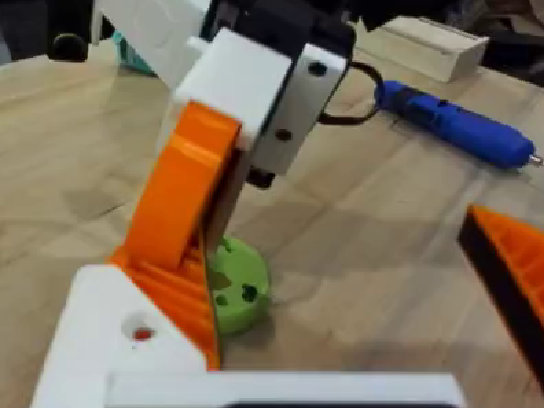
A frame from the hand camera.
- Depth to the spot at pixel (344, 298), please. Answer in centimeters. A rough figure will do.
= 39
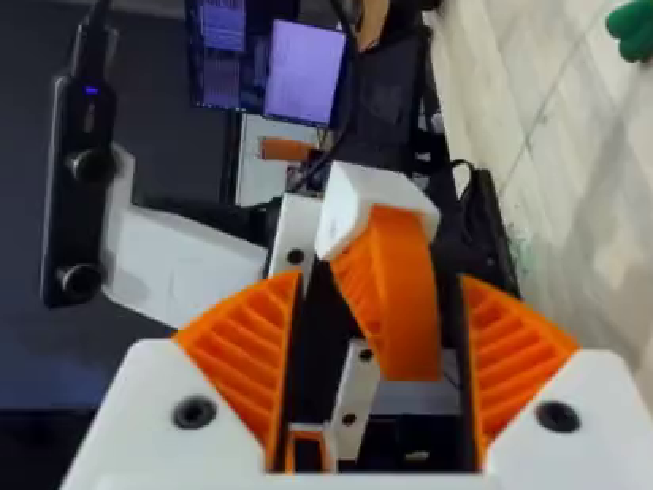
- Depth to the spot at pixel (194, 336), please. Answer in centimeters. A rough figure will do.
= 14
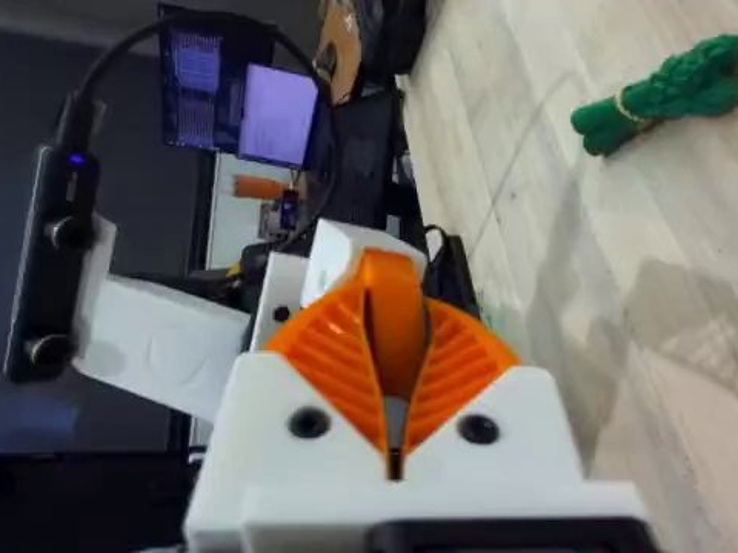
- Depth to the spot at pixel (417, 452), please. Answer in centimeters. A rough figure will do.
= 11
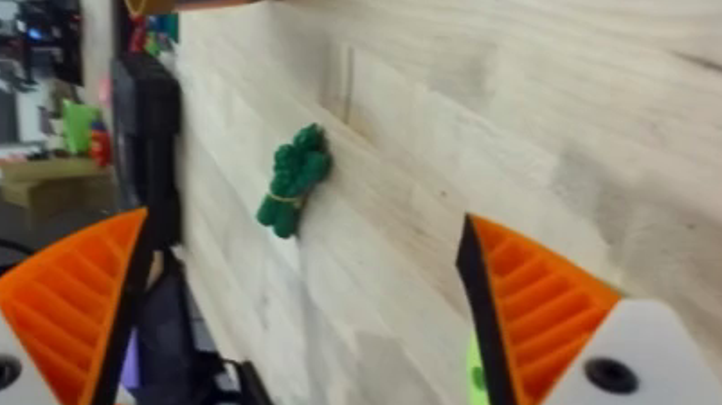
- Depth to the spot at pixel (305, 121), please. Answer in centimeters. A rough figure will do.
= 44
